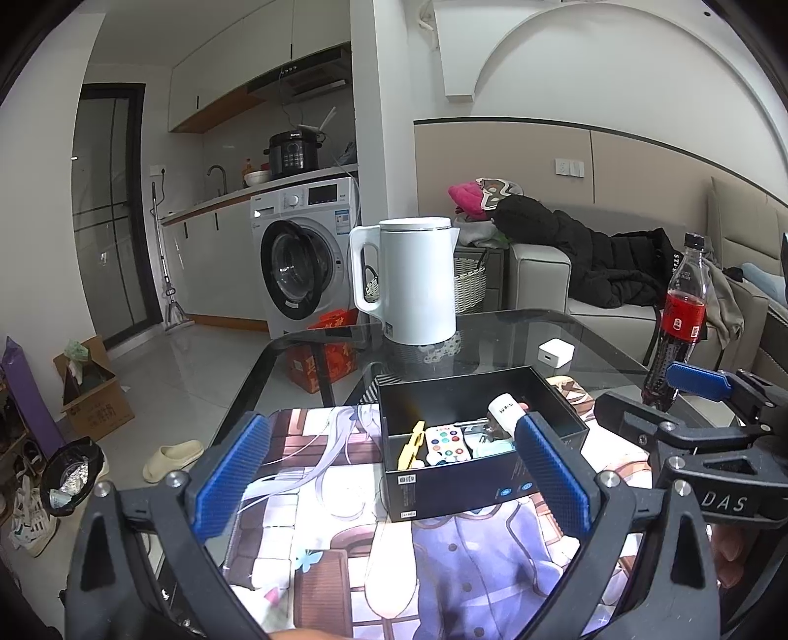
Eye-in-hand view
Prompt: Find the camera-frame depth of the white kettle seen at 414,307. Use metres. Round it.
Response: 0.54 m.

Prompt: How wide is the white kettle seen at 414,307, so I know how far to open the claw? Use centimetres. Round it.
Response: 19 cm.

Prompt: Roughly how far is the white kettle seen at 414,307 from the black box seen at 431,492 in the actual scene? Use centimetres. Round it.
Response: 37 cm.

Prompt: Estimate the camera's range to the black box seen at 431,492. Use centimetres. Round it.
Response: 21 cm.

